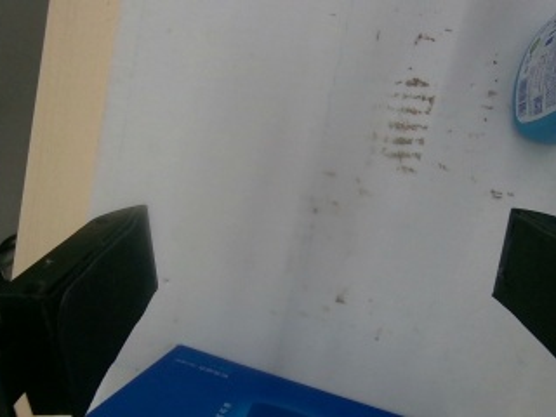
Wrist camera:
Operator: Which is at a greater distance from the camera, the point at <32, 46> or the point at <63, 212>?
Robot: the point at <32, 46>
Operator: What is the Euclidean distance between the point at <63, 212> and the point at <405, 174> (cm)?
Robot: Close to 32.9cm.
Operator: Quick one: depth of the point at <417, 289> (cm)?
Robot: Depth: 29.4cm.
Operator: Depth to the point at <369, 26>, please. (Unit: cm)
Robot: It's 29.0cm away.
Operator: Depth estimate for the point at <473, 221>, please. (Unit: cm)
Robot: That's 28.2cm.
